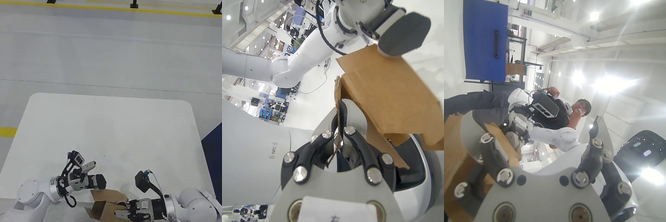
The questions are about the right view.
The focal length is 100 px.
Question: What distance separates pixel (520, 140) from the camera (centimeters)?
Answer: 24.1cm

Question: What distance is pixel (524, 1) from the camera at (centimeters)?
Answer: 405.5cm

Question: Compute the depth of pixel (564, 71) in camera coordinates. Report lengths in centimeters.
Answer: 663.4cm

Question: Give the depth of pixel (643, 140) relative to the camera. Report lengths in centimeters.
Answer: 49.2cm

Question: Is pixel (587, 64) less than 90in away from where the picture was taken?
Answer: No

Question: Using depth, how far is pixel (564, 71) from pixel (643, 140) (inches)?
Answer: 264.5in

